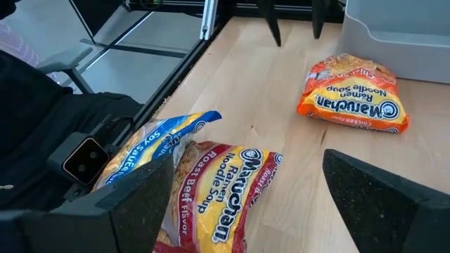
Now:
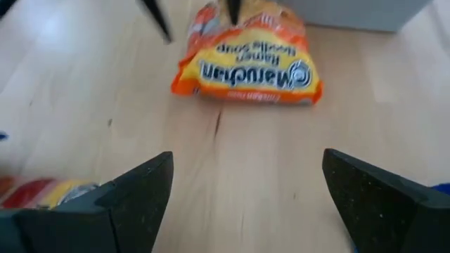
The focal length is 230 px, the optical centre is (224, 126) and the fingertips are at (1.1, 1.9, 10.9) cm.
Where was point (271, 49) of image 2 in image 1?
[366, 91]
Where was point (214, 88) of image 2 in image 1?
[324, 112]
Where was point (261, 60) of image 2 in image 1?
[358, 97]
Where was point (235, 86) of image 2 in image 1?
[338, 111]
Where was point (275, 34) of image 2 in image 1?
[371, 81]
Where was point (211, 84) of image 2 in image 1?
[322, 109]
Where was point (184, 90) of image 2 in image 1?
[304, 110]
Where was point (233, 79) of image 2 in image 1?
[337, 107]
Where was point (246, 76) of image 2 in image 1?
[346, 107]
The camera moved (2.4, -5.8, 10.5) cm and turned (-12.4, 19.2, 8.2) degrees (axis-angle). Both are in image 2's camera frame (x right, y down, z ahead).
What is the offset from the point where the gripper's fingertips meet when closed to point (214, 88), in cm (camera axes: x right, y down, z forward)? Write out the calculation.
In image 1: (324, 112)
Lens distortion: small
Corrected for the turn = (324, 112) rotated by (12.4, -19.2, -8.2) degrees = (237, 55)
Parallax in y = 55 - 88 = -33 px
Pixels from centre = 55 - 126 = -71 px
Depth = (focal length * move down - pixels from centre * move ahead) / parallax = (230 * (-5.8) - (-71) * 10.5) / (-33) = (-1334 - (-745.5)) / (-33) = -588.5 / (-33) = 17.8 cm
Right of the camera = (x - centre x) * depth / focal length = (214 - 224) * 17.8 / 230 = -0.8 cm
Down from the camera = (y - centre y) * depth / focal length = (88 - 126) * 17.8 / 230 = -2.9 cm
Offset = (right, down, depth) - fingertips = (-0.8, -2.9, 17.8) - (1.1, 1.9, 10.9) = (-1.9, -4.8, 6.9) cm
If I closed now, would that point be between the fingertips? no
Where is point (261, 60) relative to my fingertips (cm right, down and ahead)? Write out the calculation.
In image 1: (358, 97)
Lens distortion: small
Corrected for the turn = (358, 97) rotated by (12.4, -19.2, -8.2) degrees = (265, 38)
Parallax in y = 38 - 60 = -22 px
Pixels from centre = 38 - 126 = -88 px
Depth = (focal length * move down - pixels from centre * move ahead) / parallax = (230 * (-5.8) - (-88) * 10.5) / (-22) = (-1334 - (-924)) / (-22) = -410 / (-22) = 18.6 cm
Right of the camera = (x - centre x) * depth / focal length = (261 - 224) * 18.6 / 230 = 3.0 cm
Down from the camera = (y - centre y) * depth / focal length = (60 - 126) * 18.6 / 230 = -5.3 cm
Offset = (right, down, depth) - fingertips = (3.0, -5.3, 18.6) - (1.1, 1.9, 10.9) = (1.9, -7.2, 7.7) cm
If I closed now, would that point be between the fingertips? no
